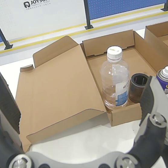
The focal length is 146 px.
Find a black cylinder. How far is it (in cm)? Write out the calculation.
Pixel: (137, 91)
Edges: (131, 101), (141, 73)
Span in pixels = √((141 − 131)² + (101 − 73)²) = 30 px
True span ≈ 8.1 cm
Depth = focal length × true span / span in pixels = 146 × 8.1 / 30 = 39.4 cm
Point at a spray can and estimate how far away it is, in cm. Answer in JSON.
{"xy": [166, 81], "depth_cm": 32.5}
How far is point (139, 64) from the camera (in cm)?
50.4
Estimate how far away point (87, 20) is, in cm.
249.8
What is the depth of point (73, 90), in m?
0.406
